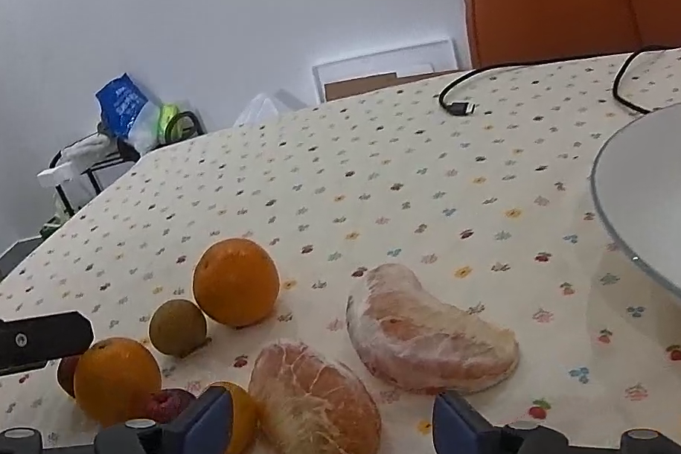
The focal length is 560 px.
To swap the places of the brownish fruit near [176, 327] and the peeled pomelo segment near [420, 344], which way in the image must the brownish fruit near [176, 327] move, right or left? right
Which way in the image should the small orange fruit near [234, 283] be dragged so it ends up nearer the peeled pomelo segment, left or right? right
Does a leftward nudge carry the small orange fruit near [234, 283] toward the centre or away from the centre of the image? away from the centre
